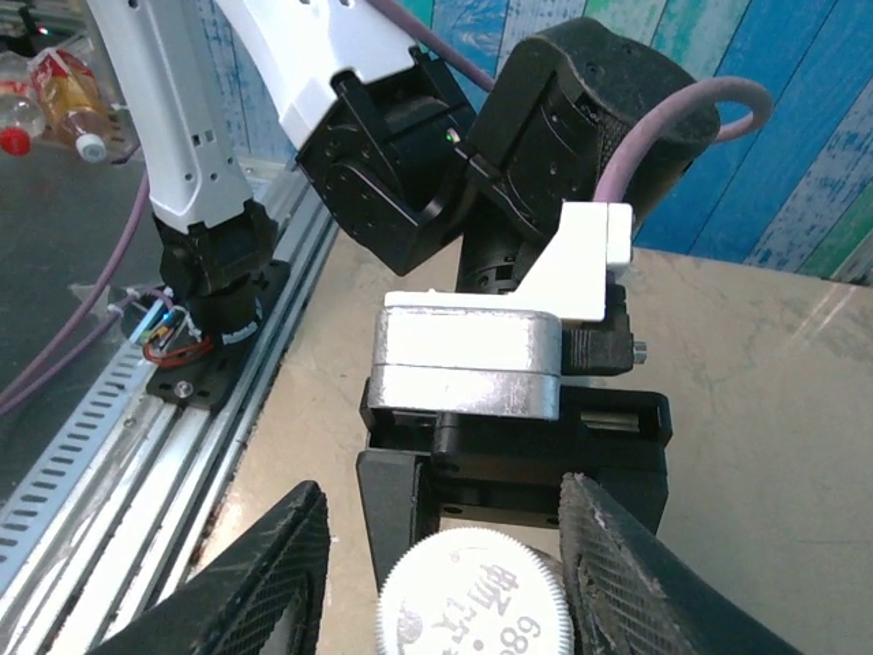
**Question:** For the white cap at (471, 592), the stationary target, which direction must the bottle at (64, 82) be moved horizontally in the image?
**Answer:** right

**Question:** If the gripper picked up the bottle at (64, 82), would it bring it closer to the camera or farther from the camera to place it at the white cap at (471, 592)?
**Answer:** closer

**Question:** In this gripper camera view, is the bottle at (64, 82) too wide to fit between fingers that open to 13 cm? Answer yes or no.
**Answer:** no

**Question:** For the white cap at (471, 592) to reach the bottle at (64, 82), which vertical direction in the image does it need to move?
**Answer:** up

